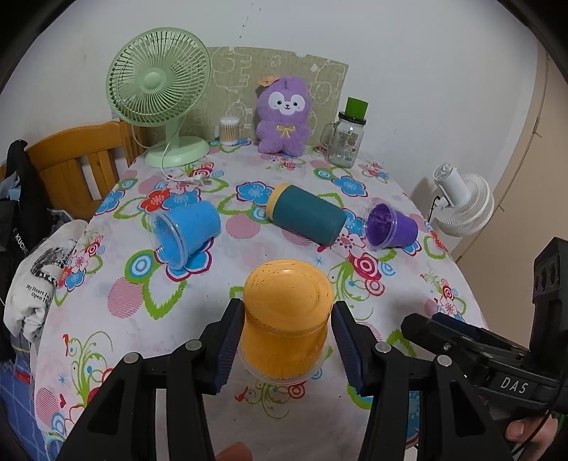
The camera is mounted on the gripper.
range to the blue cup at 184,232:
0.23 meters
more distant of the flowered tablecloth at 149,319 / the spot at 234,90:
The spot at 234,90
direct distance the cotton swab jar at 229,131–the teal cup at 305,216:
0.38 meters
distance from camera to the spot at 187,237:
0.23 meters
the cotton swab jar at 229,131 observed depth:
0.51 meters
